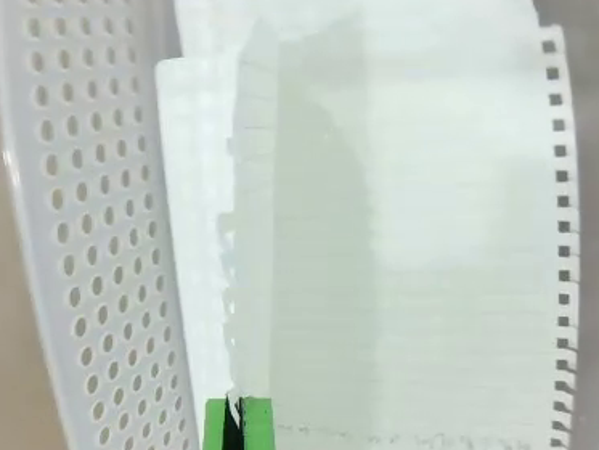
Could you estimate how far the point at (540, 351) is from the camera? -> about 0.198 metres
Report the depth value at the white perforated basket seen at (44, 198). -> about 0.183 metres
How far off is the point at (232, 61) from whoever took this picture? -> about 0.216 metres
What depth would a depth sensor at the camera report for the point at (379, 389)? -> about 0.226 metres
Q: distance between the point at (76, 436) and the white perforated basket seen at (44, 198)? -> about 0.090 metres
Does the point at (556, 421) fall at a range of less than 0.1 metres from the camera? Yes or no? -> no
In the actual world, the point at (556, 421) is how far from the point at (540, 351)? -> about 0.031 metres
